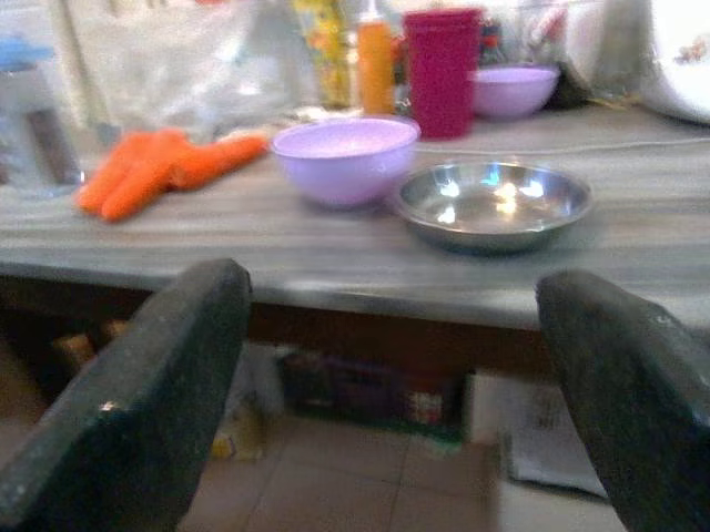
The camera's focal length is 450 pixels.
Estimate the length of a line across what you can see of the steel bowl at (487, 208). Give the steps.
Actual size ≈ 14.4 cm
Edge pixels: (396, 208), (588, 208)
Size in the image = 588 - 396 = 192 px
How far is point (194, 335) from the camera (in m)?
0.070
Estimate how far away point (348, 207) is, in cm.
42.5
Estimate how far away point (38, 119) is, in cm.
53.8
